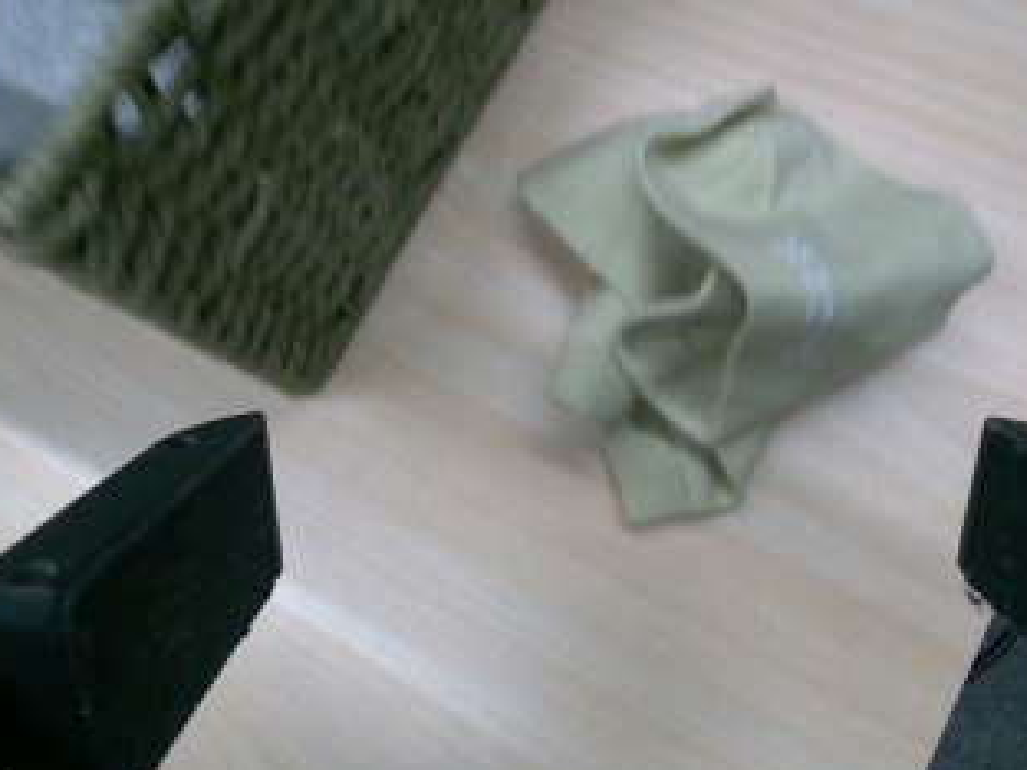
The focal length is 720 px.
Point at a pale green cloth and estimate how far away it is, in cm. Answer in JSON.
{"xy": [781, 264], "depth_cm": 17.8}
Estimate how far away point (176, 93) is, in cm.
11.9
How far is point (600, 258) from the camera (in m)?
0.21
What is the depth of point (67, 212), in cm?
11.0
